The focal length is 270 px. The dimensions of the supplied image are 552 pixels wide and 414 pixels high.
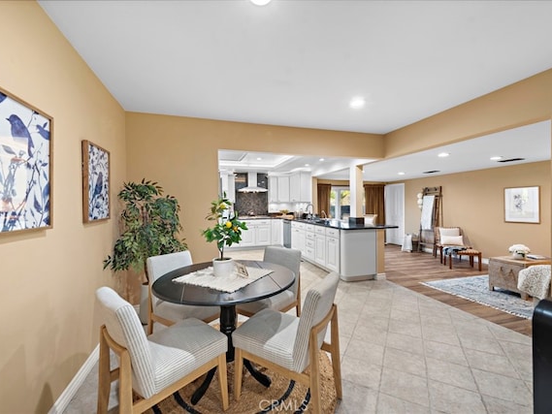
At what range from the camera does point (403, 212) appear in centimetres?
906

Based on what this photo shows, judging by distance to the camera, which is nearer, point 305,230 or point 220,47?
point 220,47

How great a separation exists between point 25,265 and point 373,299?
370 centimetres

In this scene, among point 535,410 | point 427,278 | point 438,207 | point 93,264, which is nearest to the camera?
point 535,410

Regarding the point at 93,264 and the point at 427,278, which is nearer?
the point at 93,264

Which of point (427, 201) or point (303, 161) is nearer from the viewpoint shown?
point (303, 161)

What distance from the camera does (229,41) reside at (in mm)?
1855

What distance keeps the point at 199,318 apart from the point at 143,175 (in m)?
2.02

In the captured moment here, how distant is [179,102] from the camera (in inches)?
116

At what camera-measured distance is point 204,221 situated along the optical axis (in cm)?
350

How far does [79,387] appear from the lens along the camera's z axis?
6.19ft

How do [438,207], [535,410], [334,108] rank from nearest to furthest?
[535,410] < [334,108] < [438,207]

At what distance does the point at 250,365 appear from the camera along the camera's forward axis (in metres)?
2.01

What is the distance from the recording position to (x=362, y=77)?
7.88ft

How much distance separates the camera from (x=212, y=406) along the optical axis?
5.53ft

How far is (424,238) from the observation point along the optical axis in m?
7.92

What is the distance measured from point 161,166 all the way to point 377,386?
3165mm

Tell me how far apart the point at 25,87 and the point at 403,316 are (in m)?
3.84

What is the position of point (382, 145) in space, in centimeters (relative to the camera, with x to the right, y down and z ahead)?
(180, -103, 451)

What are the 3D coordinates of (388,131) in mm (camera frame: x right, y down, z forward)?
(1804, -1215, 4281)

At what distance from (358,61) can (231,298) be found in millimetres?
2031

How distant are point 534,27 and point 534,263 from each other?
3670 mm

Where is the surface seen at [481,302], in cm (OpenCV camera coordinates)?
(283, 131, 369)
